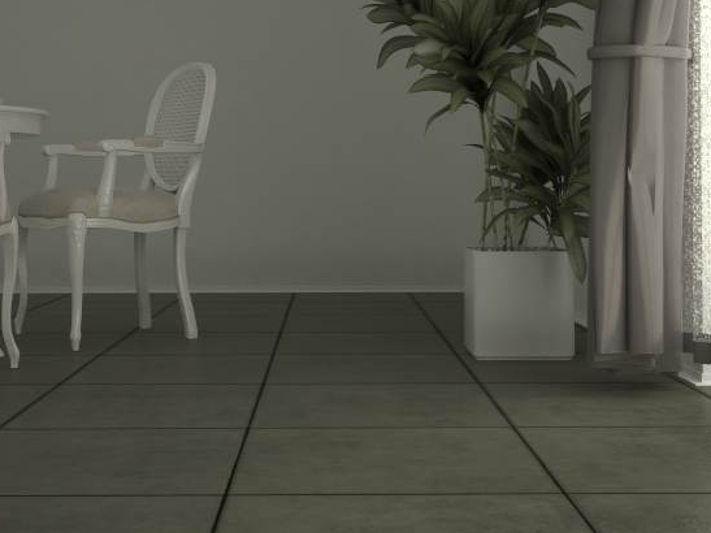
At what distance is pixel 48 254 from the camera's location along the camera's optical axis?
6237 mm

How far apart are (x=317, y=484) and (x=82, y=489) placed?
0.44m

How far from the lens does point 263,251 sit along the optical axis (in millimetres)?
6260

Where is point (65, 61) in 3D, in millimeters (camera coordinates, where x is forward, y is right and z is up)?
(6169, -1581, 1114)

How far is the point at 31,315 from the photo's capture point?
5.13 metres

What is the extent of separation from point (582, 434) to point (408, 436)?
394 millimetres

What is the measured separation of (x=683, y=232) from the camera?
10.6 ft

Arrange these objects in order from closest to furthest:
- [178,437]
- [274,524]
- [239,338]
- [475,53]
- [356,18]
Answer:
1. [274,524]
2. [178,437]
3. [475,53]
4. [239,338]
5. [356,18]

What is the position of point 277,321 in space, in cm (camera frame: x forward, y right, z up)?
(487, -33, -23)

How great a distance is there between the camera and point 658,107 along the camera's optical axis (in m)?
3.08

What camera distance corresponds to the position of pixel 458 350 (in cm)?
401

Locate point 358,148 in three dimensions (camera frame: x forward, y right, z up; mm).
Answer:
(6237, 14, 642)

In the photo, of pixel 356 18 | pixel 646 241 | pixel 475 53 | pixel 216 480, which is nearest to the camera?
pixel 216 480

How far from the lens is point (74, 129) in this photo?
6193 mm

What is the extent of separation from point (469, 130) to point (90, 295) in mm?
2221

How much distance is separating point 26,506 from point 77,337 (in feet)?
6.46

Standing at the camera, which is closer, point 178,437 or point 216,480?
point 216,480

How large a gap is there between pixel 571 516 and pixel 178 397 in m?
1.40

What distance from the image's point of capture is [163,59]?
618 centimetres

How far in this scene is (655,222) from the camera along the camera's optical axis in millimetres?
3086

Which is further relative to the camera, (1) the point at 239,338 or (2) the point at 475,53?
(1) the point at 239,338

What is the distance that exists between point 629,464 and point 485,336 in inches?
56.0
